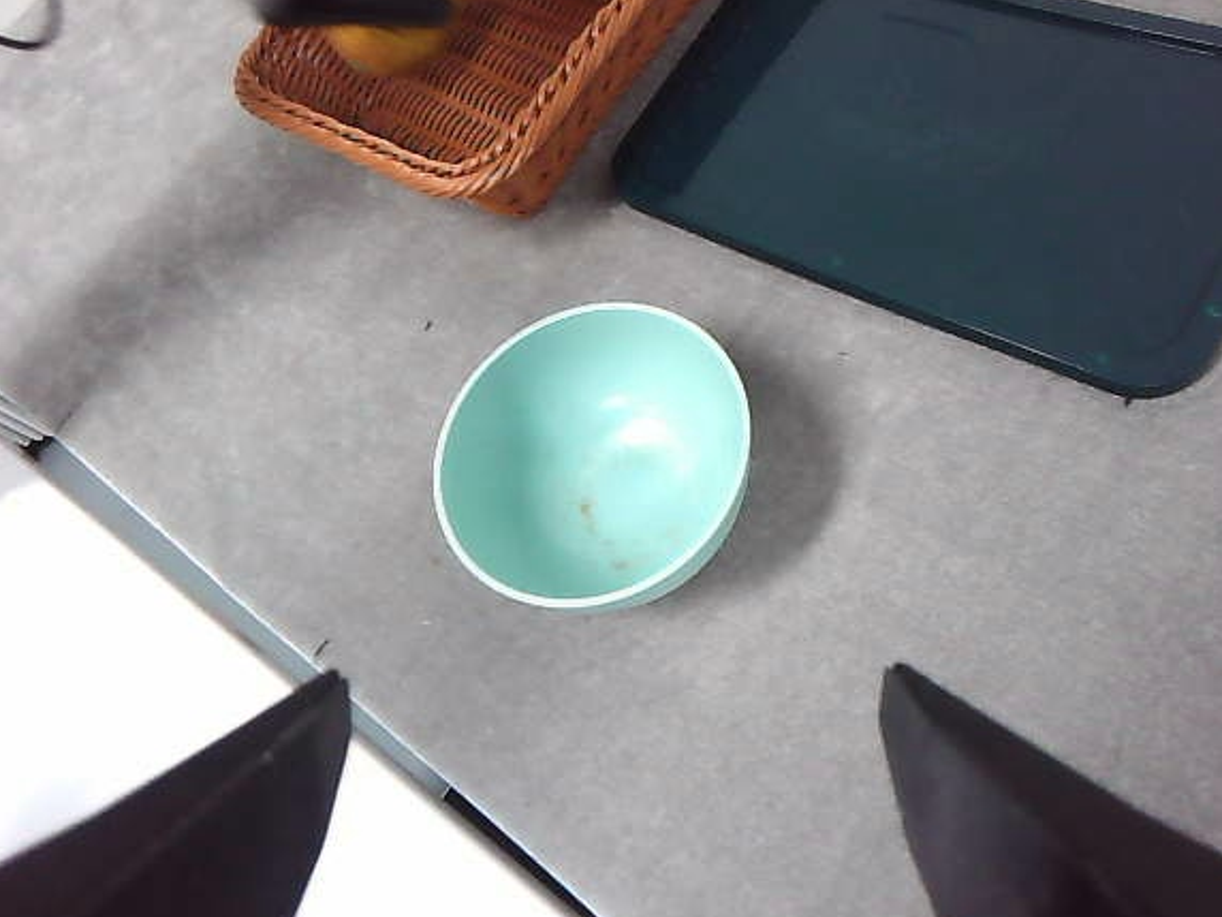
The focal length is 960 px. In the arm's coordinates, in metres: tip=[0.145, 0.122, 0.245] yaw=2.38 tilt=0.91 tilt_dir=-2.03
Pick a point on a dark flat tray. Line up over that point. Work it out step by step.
Dark flat tray: at (941, 150)
Going straight down, the gripper lands at: (856, 871)
Offset right in the picture ≈ 0.066 m
Offset up in the picture ≈ 0.279 m
Picture right, in the arm's axes = (cos(yaw), sin(yaw)) = (cos(2.38), sin(2.38)) = (-0.724, 0.690)
Picture up, in the arm's axes = (-sin(yaw), cos(yaw)) = (-0.690, -0.724)
Move = offset right × picture right + offset up × picture up = 0.066 × (-0.724, 0.690) + 0.279 × (-0.690, -0.724) = (-0.240, -0.156) m
Goal = tip + move = (0.145, 0.122) + (-0.240, -0.156) = (-0.095, -0.034) m
Length of the move = √((-0.240)² + (-0.156)²) = 0.286 m
Already lined up (within 0.02 m)? 0.286 ≥ 0.02, so no
